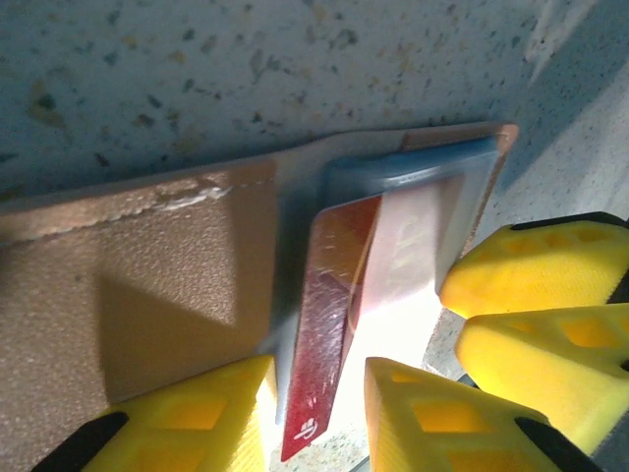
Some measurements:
sideways and up-down gripper shift to the red card at column 329, row 315 (millimeters; positive means left and up) ... (-2, 12)
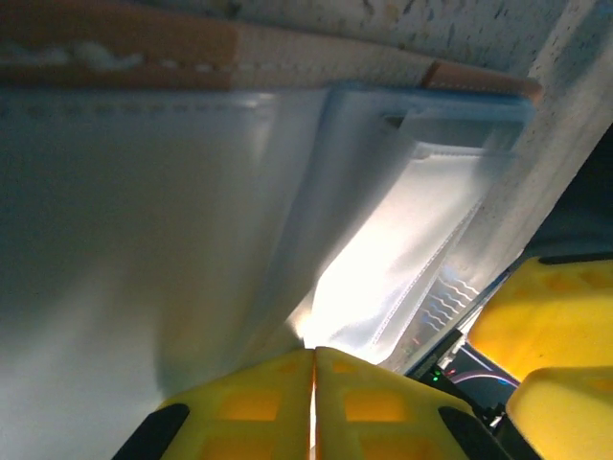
sideways and up-down gripper shift to the card holder at column 383, row 240 (millimeters; use signs: + is left and up) ... (-17, 31)
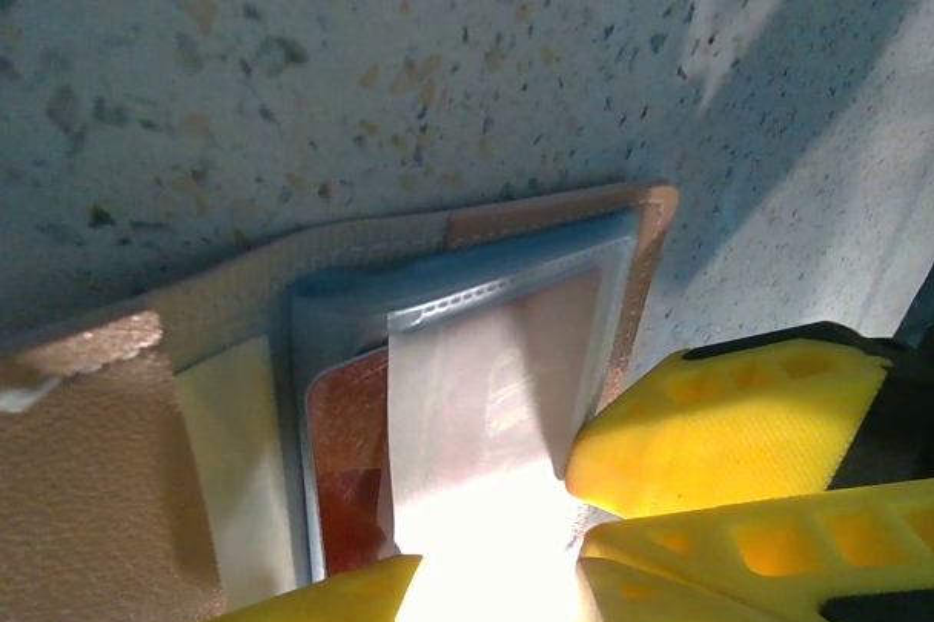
sideways and up-down gripper shift to the sleeve at column 492, row 416 (millimeters; count left and up as positive) ... (1, 22)
